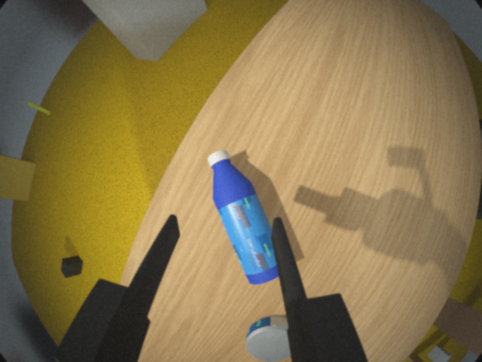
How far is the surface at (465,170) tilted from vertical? 90°.
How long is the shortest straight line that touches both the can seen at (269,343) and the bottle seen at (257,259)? 0.082 metres.
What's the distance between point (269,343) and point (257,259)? 0.154 metres.
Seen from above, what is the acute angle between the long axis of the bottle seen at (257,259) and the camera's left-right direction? 67°.
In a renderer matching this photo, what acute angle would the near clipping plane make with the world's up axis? 79°.
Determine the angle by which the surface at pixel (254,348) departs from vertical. 90°.
